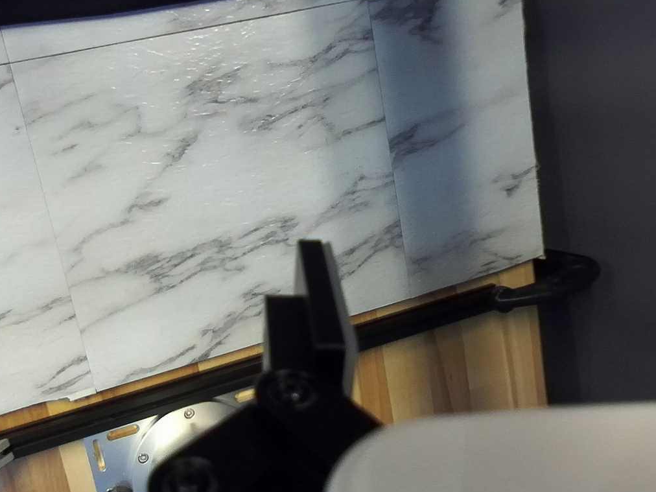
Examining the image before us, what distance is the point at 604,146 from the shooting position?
2.224ft

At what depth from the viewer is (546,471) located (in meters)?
0.08

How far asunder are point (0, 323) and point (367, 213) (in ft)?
1.09

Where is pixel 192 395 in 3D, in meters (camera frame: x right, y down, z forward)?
(-0.119, 0.132, 0.591)

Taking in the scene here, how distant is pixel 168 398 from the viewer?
0.58 metres

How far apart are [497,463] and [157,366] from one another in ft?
1.75

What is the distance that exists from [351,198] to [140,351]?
0.762 feet

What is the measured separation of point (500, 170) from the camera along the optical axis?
27.10 inches

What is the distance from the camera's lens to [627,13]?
2.029ft

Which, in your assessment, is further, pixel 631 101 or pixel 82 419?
pixel 631 101

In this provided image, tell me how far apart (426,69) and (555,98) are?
14.5 centimetres

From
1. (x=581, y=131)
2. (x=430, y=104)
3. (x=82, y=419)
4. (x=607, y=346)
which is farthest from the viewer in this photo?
(x=607, y=346)

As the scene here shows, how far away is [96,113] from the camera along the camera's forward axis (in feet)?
1.72

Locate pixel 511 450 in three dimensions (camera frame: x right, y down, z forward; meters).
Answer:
(0.020, 0.023, 0.079)

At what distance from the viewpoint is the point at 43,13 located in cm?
49.2

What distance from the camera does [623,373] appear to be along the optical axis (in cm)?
73.7

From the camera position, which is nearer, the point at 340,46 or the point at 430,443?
the point at 430,443

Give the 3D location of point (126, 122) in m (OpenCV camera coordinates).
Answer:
(-0.163, -0.100, 0.535)

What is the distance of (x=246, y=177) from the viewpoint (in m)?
0.58

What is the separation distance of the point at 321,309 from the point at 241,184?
473 millimetres

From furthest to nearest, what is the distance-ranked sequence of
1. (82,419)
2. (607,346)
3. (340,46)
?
(607,346)
(340,46)
(82,419)

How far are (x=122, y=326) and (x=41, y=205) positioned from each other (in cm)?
12.1

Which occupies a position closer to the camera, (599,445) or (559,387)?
(599,445)
